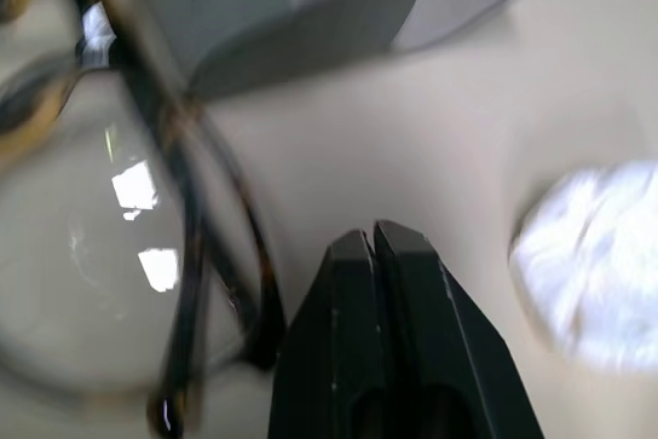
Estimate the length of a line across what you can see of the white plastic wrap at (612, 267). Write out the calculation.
True span: about 6.3 cm
Endpoints: (612, 169), (612, 369)
Apparent span = 369 - 169 = 200 px
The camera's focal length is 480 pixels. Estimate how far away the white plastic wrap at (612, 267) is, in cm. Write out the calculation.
Depth = focal length * true span / apparent span = 480 * 6.3 / 200 = 15.1 cm
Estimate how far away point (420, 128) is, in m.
0.139
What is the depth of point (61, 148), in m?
0.095
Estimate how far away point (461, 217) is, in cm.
13.7
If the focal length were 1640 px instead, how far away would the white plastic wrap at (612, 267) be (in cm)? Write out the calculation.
Depth = focal length * true span / apparent span = 1640 * 6.3 / 200 = 51.7 cm
